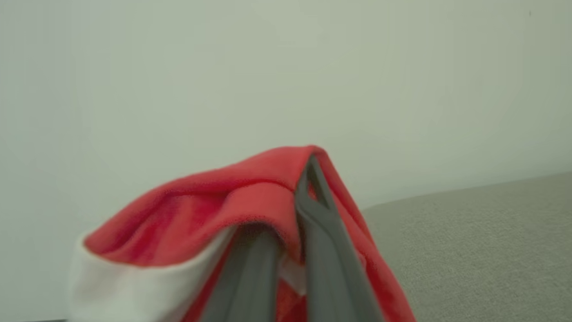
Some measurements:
Comparing how far point [60, 275] and point [321, 8] are from the camera, the farther is point [60, 275].
Between point [219, 68] and point [422, 192], the one lying at greater depth is point [422, 192].
From where the picture was taken, point [468, 76] is about 518 millimeters away.
